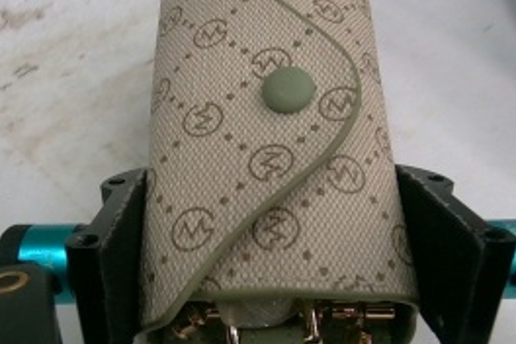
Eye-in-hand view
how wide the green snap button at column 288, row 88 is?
0.011 meters
